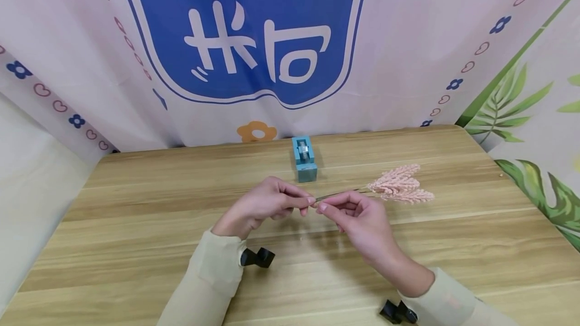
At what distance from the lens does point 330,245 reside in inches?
16.45

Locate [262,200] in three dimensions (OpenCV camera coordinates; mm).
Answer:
(-40, 61, 323)

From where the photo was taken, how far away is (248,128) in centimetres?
57.0

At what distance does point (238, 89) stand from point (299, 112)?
15.6cm

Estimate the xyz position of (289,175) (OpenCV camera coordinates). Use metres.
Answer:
(-0.002, 0.033, 0.526)

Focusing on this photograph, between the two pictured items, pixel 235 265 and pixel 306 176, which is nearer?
pixel 235 265

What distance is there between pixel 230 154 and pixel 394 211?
1.388 ft

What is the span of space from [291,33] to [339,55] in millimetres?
121

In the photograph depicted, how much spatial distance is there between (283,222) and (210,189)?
7.56 inches

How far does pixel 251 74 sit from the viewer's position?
0.456 metres

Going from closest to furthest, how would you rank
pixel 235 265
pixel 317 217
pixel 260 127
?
1. pixel 235 265
2. pixel 317 217
3. pixel 260 127

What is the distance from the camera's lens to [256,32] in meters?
0.367

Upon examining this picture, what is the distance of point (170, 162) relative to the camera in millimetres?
579

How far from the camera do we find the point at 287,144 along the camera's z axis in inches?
23.65

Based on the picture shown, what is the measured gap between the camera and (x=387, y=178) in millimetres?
369

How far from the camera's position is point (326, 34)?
38.9 centimetres

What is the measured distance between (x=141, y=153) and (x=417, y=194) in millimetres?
670

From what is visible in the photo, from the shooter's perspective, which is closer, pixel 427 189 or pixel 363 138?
pixel 427 189

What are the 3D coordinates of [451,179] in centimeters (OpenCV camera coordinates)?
(37.6, 4.2, 50.1)

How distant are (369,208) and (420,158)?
328 mm

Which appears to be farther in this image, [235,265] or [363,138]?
[363,138]

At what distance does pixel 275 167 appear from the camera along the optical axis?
0.547 m

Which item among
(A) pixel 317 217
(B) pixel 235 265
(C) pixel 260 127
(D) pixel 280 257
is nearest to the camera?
(B) pixel 235 265
